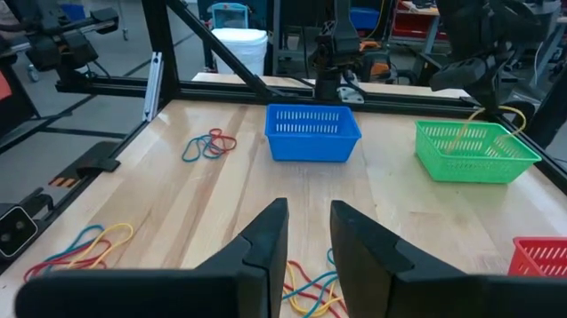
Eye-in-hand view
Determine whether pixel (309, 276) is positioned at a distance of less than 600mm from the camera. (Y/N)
Y.
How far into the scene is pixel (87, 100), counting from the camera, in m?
2.580m.
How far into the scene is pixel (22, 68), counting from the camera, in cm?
289.0cm.
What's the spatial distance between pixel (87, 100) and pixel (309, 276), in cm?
296.2cm.
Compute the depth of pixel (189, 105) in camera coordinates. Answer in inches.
25.7in.
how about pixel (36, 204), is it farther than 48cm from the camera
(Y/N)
N.
